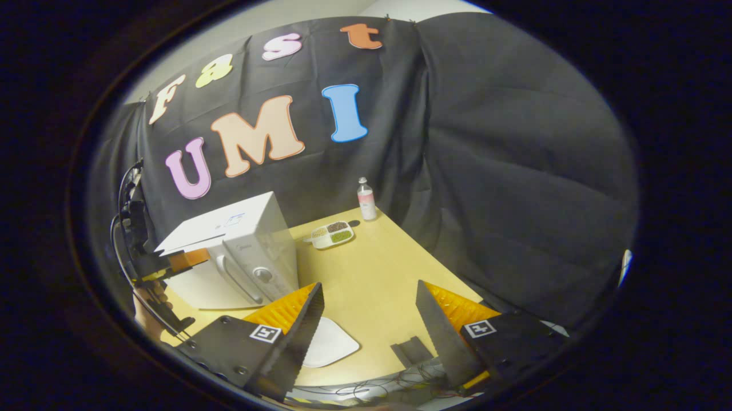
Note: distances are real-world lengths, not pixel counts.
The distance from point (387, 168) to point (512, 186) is 56.3 cm.
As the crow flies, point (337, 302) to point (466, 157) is 74.6 cm.
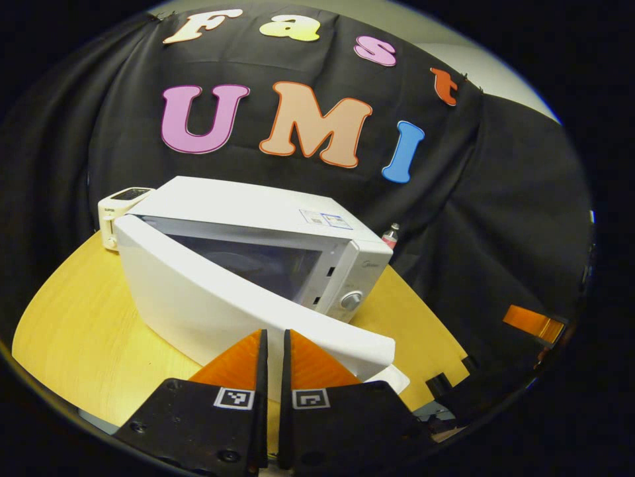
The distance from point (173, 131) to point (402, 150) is 87.0 cm.
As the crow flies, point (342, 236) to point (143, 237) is 26.9 cm.
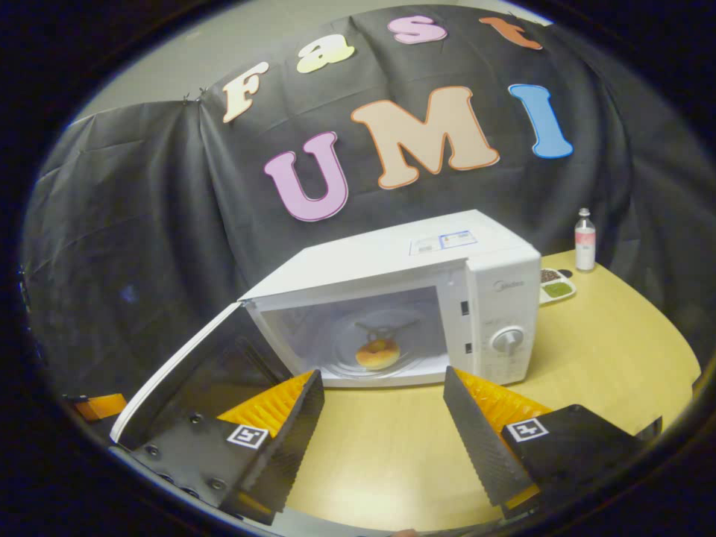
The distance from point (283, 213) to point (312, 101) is 44.6 cm.
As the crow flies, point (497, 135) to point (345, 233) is 58.6 cm.
